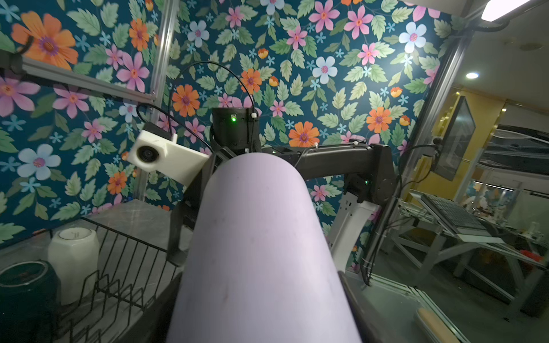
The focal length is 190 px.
Can you tell if the spot at (50, 288) is more than 20 inches away from the camera?
Answer:
No
I want to know how far the spot at (244, 144) is from the camera.
Answer:
From the lens, the spot at (244, 144) is about 11.9 inches away.
Need depth of the spot at (139, 197) from the camera.
Answer:
Judging by eye, the spot at (139, 197) is 33.7 inches from the camera.
the spot at (126, 30) vs the spot at (209, 190), which is further away
Answer:
Between the spot at (126, 30) and the spot at (209, 190), the object deeper in the scene is the spot at (126, 30).
In this photo, does the spot at (94, 135) lie less than 50 inches from the point the shot was taken from?
Answer:
Yes
In this picture, how far from the camera is the spot at (105, 231)?
Answer:
The distance between the lens and the spot at (105, 231) is 23.2 inches.
